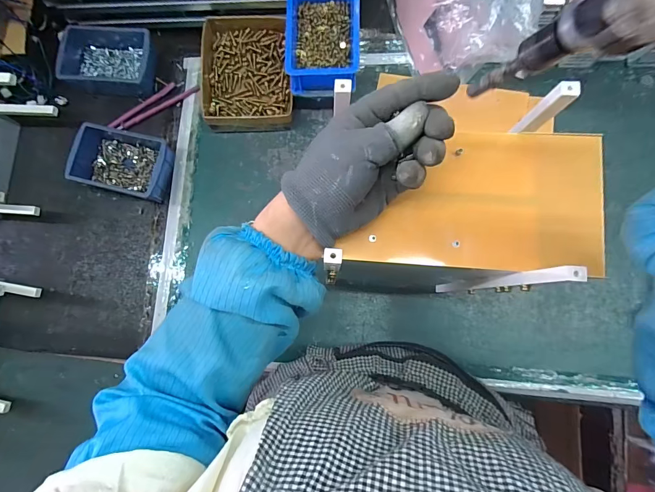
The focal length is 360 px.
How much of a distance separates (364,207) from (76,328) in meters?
0.522

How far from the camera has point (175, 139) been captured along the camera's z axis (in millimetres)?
583

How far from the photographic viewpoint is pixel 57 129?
65.1 centimetres

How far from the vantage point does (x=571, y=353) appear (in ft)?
1.692

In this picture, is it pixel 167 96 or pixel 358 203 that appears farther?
pixel 167 96

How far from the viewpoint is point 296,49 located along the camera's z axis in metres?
0.529

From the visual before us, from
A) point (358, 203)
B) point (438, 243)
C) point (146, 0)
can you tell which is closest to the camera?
point (358, 203)

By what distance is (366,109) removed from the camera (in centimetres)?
26.0

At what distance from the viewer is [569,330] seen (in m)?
0.522

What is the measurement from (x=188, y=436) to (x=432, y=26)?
0.645 metres

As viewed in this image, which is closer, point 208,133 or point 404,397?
point 404,397

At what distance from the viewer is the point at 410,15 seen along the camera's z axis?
59.7cm

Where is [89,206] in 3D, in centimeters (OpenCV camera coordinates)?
(-39.8, -6.7, 56.7)

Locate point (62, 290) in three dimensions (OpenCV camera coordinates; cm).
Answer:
(-43.0, 7.2, 54.4)

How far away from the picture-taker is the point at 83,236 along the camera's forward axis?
0.556m

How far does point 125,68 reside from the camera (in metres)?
0.601

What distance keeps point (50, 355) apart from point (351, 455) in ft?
1.845

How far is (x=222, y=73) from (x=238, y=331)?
47.4 cm

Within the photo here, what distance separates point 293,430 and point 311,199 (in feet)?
0.504

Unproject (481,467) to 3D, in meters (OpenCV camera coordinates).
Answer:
(0.090, 0.131, 0.217)

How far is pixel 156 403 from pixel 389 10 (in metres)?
0.659

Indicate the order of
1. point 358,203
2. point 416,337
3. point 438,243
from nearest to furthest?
1. point 358,203
2. point 438,243
3. point 416,337

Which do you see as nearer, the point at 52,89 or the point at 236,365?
the point at 236,365
